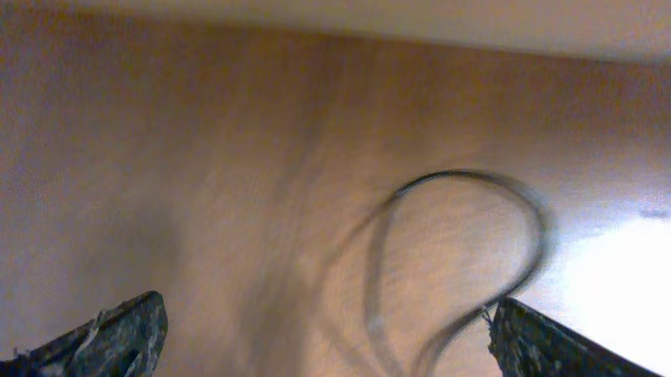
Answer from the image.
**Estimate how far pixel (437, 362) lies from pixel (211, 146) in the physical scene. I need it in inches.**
8.3

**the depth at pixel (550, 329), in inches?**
2.8

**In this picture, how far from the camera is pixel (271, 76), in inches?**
10.1

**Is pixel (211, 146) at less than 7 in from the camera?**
no

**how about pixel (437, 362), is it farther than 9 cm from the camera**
yes

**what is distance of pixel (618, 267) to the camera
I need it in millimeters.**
182

